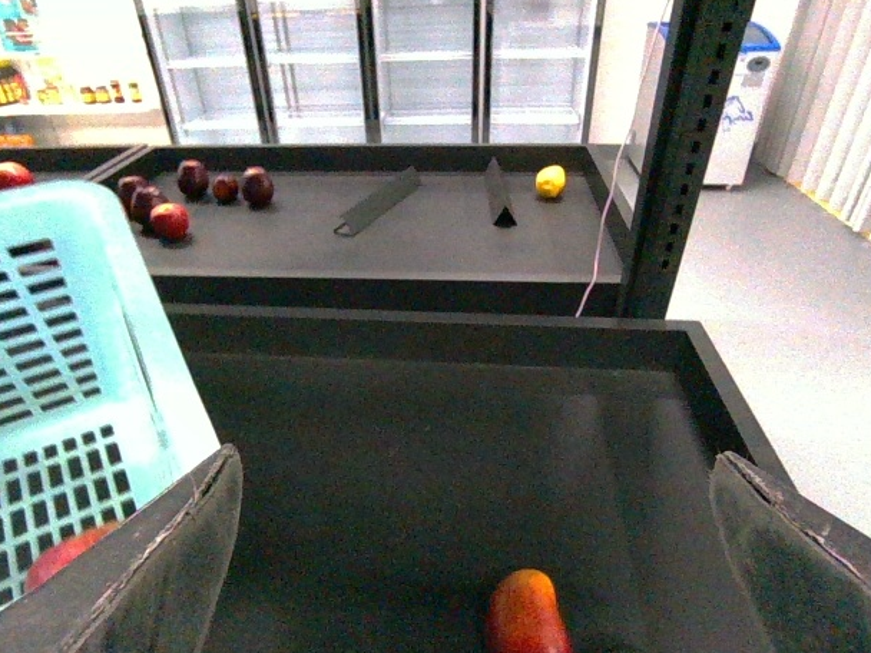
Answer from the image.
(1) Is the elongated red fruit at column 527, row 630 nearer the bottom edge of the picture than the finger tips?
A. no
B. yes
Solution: B
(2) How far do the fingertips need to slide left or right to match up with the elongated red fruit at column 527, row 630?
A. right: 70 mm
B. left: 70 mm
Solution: A
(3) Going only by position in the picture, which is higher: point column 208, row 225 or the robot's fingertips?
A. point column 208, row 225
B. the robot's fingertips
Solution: A
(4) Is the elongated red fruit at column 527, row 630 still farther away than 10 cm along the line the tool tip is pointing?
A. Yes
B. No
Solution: A
